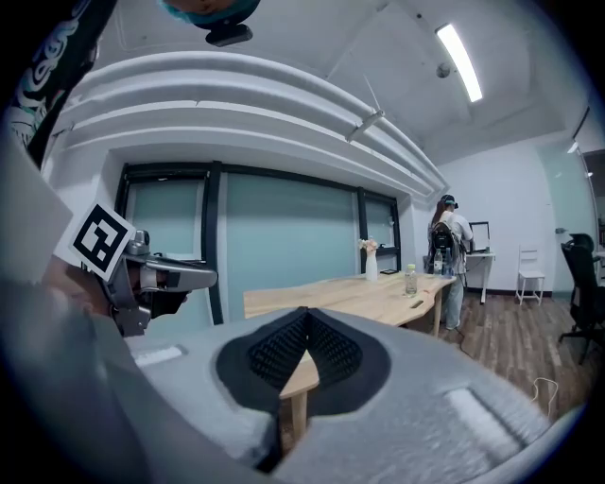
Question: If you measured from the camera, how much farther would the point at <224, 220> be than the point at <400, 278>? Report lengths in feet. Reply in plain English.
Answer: The distance from the camera to the point at <224, 220> exceeds that to the point at <400, 278> by 0.5 ft.

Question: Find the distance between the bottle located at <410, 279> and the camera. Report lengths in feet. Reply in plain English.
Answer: The bottle located at <410, 279> has a depth from the camera of 2.1 ft.

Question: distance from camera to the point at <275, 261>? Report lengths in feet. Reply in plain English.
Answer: The camera is separated from the point at <275, 261> by 4.5 ft.

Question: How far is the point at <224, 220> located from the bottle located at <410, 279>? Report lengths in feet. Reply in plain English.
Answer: The bottle located at <410, 279> lies at a distance from the point at <224, 220> of about 4.8 ft.

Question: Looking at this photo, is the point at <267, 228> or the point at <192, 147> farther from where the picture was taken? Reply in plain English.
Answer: In this photo, of the point at <267, 228> and the point at <192, 147>, the more distant one is the point at <267, 228>.

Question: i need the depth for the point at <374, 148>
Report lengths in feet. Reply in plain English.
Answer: The z-distance from the camera to the point at <374, 148> is 4.3 ft.

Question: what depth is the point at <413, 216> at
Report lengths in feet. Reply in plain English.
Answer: The camera sees the point at <413, 216> at a depth of 6.7 ft.

